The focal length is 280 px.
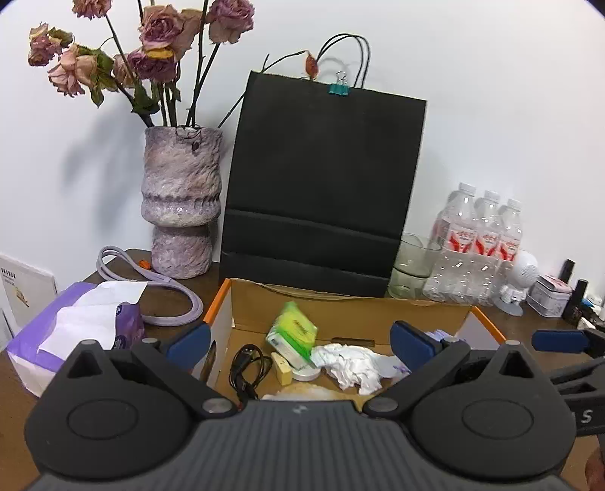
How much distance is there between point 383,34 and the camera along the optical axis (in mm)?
374

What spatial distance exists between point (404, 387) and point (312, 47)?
0.51 metres

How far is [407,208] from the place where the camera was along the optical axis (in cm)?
36.9

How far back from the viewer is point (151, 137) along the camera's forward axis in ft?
1.13

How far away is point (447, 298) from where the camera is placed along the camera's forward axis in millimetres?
511

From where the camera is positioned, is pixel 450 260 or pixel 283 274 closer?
pixel 283 274

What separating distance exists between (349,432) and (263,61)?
519 millimetres

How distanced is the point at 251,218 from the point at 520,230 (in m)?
0.52

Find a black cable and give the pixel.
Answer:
(248, 368)

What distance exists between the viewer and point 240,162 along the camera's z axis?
1.208ft

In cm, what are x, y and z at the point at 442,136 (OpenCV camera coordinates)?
(25.8, -21.6, 43.9)

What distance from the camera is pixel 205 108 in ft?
1.44

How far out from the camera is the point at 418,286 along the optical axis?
48.1 cm

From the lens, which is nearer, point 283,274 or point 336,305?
point 336,305

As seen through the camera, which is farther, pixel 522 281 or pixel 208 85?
pixel 522 281

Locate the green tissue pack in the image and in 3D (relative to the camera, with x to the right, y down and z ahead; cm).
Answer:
(293, 334), at (-0.7, 8.3, 28.5)

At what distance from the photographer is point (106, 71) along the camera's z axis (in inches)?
10.18

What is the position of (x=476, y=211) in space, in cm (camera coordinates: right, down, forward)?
(33.8, -8.2, 46.4)

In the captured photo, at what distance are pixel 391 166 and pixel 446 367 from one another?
0.33 meters
